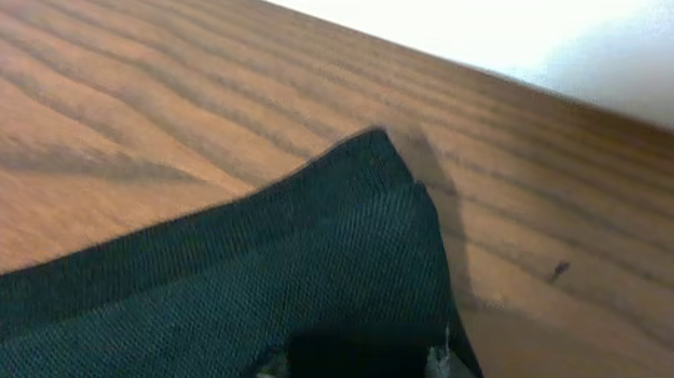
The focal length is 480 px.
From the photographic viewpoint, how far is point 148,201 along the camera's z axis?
0.418 feet

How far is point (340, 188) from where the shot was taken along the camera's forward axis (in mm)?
117

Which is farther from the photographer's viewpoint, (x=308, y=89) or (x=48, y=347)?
(x=308, y=89)

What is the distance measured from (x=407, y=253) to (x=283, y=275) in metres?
0.028

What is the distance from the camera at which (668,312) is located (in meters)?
0.105

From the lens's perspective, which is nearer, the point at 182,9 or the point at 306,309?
the point at 306,309

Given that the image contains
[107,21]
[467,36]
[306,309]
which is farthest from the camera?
[107,21]

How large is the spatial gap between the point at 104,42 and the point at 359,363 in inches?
4.95

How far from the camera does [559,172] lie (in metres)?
0.122

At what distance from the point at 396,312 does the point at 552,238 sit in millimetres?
44

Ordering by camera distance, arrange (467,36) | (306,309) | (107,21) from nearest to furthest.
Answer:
(306,309)
(467,36)
(107,21)

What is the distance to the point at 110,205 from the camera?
12.8 cm

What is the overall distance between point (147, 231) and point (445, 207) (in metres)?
0.075

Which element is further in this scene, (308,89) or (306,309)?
(308,89)

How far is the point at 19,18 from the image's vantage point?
6.36 inches

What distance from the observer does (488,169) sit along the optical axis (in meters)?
0.124

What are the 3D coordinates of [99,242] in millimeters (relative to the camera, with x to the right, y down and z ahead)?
(-60, 14, 123)

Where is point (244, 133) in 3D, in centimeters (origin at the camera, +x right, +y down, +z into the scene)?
(-2.5, -1.5, 13.5)

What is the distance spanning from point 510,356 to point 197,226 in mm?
79

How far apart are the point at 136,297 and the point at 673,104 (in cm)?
14.2

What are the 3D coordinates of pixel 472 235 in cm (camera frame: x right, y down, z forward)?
(3.3, 1.2, 11.7)

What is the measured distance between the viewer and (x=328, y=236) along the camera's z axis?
0.359ft

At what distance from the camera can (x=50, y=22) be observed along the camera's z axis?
16.0 centimetres
